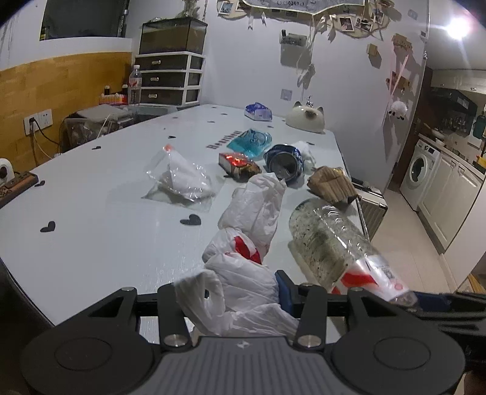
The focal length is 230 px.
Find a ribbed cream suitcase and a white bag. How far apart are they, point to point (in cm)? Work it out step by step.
Ribbed cream suitcase: pixel (373, 204), depth ~ 94.6 cm
White bag: pixel (252, 211), depth ~ 15.4 cm
Offset in the image plane ~ 61.8 cm
Depth offset = 94.6 - 15.4 = 79.2 cm
Total distance = sqrt(offset in the image plane**2 + depth offset**2) = sqrt(61.8**2 + 79.2**2) = 100.5 cm
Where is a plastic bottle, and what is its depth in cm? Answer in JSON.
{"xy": [135, 77], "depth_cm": 88.4}
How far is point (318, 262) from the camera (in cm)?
21.6
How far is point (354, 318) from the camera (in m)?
0.072
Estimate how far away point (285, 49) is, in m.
0.873
